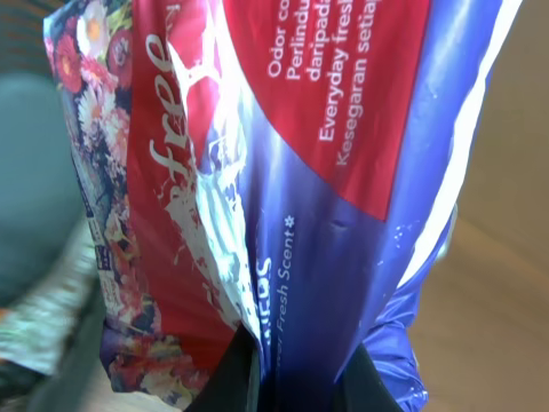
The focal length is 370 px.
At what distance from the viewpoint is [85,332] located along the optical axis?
415 millimetres

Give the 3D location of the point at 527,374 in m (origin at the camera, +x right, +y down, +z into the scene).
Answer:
(0.496, 0.330, 0.704)

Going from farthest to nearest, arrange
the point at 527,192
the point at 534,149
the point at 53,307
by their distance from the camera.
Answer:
1. the point at 527,192
2. the point at 534,149
3. the point at 53,307

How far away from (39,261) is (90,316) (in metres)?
0.089

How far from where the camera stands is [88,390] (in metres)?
0.417

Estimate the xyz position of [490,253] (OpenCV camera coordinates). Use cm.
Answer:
(46.1, 10.1, 77.6)

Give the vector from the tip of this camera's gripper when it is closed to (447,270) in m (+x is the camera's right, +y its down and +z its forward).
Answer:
(0.336, 0.092, 0.617)

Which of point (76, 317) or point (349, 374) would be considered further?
point (76, 317)

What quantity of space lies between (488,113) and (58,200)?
0.610 meters

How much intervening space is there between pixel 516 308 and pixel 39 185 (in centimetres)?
87.8

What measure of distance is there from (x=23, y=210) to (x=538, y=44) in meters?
0.651

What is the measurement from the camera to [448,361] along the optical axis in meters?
0.641

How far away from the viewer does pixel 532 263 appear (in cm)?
82.2

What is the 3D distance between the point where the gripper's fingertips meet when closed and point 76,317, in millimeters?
390

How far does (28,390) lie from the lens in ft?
1.242

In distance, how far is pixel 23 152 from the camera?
466 millimetres

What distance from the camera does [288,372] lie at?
6.7 centimetres

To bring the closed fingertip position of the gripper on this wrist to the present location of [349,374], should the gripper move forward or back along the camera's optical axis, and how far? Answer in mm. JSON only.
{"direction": "back", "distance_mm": 32}

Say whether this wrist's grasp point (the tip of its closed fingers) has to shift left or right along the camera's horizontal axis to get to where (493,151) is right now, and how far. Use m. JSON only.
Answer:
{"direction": "right", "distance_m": 0.365}

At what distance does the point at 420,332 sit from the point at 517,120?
1.238 ft

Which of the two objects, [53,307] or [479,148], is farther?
[479,148]

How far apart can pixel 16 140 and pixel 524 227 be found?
35.24 inches

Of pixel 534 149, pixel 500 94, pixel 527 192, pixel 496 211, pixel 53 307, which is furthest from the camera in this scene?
pixel 496 211

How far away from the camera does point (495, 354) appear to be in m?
0.689

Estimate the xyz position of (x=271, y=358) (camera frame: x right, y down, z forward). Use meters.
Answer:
(-0.001, 0.029, 0.071)

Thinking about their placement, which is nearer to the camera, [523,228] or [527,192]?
[527,192]

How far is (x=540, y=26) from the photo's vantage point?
42.2cm
